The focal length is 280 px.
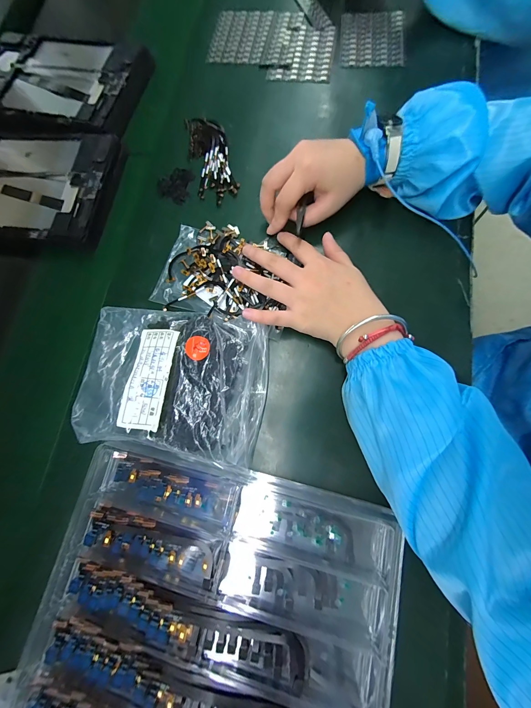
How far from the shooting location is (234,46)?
0.38 m

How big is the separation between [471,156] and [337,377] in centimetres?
22.5

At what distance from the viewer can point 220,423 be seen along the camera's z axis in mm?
259

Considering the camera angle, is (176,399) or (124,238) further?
(124,238)

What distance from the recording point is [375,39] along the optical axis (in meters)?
0.37

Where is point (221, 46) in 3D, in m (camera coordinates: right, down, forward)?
(-0.061, -0.429, 0.385)

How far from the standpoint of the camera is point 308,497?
0.24 m

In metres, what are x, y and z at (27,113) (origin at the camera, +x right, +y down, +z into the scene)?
(-0.322, -0.325, 0.373)

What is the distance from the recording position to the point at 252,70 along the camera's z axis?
0.37 meters

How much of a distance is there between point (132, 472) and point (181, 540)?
0.07 m

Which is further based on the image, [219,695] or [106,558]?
[106,558]

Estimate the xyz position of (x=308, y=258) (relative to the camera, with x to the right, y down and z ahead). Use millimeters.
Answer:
(42, -93, 269)

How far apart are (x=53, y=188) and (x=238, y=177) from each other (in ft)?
0.74

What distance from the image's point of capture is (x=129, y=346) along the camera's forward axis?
277mm

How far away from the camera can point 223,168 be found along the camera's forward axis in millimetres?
333

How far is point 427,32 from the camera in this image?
14.28 inches

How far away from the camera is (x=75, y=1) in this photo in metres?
0.96

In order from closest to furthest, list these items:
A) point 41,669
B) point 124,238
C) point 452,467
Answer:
point 452,467 → point 41,669 → point 124,238

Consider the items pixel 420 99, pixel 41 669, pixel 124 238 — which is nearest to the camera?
pixel 41 669

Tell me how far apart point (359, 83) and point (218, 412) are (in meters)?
0.45

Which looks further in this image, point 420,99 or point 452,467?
point 420,99

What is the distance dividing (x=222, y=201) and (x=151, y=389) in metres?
0.23

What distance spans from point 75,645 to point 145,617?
6.0 centimetres
